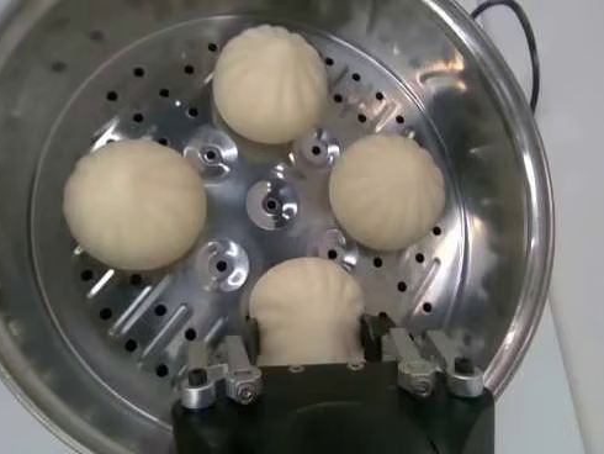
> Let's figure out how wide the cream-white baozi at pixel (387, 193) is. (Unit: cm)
About 7.0 centimetres
